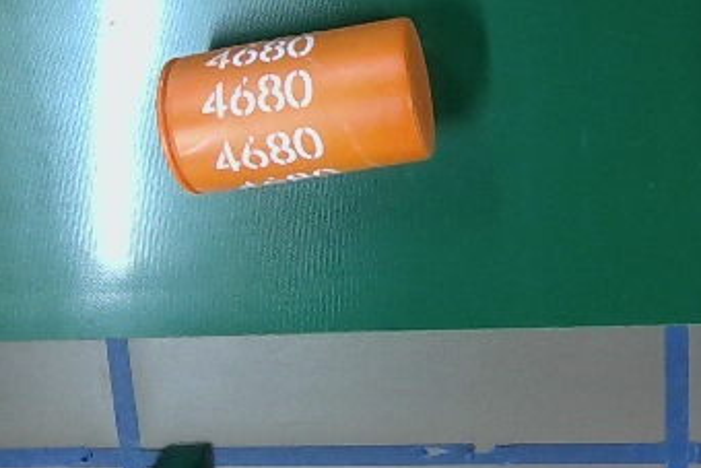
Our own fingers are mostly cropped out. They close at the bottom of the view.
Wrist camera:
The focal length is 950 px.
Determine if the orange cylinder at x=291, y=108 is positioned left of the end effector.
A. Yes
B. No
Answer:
A
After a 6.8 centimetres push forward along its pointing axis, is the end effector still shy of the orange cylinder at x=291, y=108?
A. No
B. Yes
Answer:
B
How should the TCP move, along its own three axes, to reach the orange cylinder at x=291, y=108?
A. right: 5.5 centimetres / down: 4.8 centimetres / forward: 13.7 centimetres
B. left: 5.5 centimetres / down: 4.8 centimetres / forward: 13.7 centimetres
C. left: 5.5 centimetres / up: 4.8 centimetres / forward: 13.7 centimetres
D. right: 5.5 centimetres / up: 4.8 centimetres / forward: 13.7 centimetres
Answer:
C
